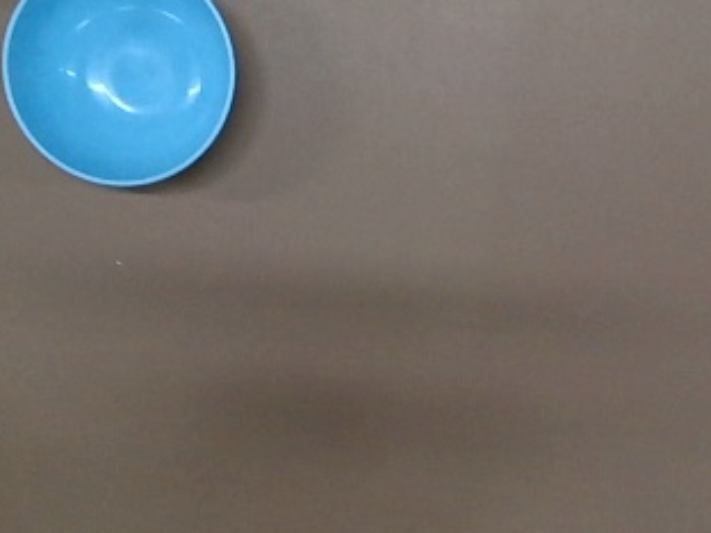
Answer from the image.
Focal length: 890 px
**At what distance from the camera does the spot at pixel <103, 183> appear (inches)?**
20.8in.

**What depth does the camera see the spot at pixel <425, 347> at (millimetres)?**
590mm.

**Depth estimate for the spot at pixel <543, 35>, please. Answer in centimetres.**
55.0cm.

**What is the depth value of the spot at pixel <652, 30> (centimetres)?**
54.6cm.

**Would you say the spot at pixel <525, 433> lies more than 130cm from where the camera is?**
No.

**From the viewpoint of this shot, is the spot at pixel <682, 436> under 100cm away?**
Yes.

